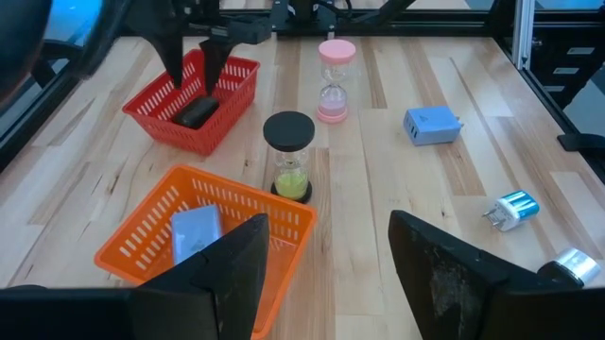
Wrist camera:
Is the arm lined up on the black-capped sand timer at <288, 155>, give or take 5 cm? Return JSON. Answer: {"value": true}
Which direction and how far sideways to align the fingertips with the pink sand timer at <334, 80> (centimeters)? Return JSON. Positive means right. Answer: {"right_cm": 2.6}
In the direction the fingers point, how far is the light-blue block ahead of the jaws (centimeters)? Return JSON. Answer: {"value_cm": 15.6}
